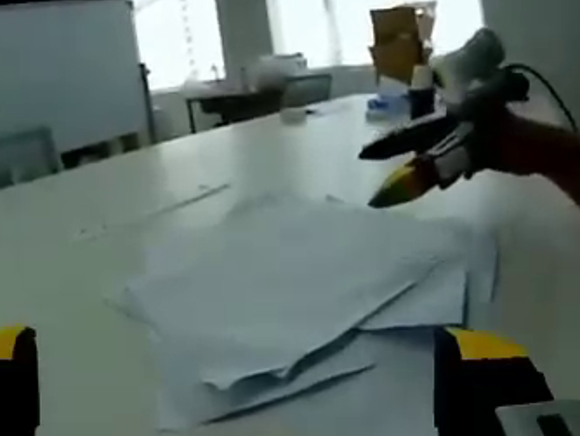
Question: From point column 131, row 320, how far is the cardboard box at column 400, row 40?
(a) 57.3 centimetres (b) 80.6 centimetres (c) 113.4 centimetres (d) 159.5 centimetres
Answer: (d)

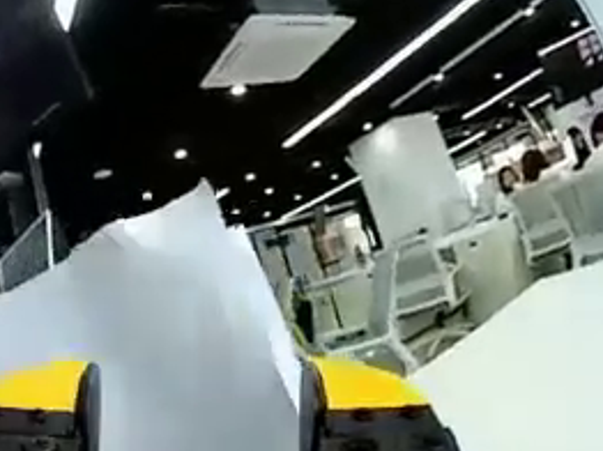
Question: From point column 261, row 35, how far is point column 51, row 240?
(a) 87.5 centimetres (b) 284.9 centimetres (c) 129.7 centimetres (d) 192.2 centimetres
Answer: (b)

